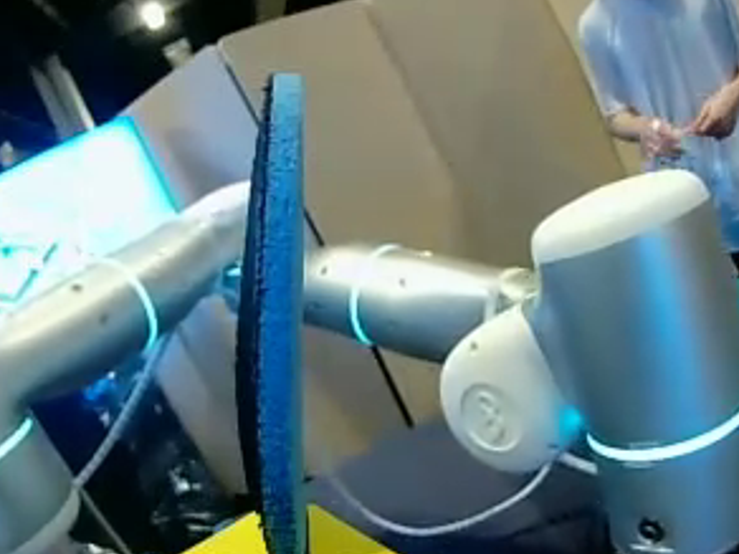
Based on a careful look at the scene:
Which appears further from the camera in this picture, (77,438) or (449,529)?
(77,438)

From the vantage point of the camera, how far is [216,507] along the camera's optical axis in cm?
221.4

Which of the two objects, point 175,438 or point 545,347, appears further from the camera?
point 175,438

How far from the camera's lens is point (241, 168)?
6.124 feet

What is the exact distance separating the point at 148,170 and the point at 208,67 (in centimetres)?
45.0

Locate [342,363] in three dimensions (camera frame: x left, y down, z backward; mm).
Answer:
(100, 329, -2024)

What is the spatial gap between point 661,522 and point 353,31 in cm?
212.3

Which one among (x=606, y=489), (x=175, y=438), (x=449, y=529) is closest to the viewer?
(x=606, y=489)

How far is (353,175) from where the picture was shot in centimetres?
196.7

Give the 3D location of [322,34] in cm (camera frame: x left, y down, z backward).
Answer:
(15.8, -95.9, -194.2)

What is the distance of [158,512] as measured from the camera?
2121mm

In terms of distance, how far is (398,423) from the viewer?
6.802 feet

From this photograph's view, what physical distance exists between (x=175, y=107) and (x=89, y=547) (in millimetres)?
2055

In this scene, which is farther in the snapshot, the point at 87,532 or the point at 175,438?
the point at 175,438

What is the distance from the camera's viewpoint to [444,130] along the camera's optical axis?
7.082ft

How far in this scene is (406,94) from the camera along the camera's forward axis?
2111 mm

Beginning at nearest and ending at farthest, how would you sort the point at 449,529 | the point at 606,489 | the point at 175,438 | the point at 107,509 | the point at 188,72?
the point at 606,489 < the point at 449,529 < the point at 188,72 < the point at 107,509 < the point at 175,438

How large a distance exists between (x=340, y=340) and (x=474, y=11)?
153.1 centimetres

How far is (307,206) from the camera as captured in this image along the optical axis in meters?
1.88

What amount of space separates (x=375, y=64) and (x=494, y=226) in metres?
0.83

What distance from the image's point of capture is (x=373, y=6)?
2048 millimetres

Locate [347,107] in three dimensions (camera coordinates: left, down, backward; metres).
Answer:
(0.070, -0.650, -1.972)

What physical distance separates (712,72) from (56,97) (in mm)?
5079
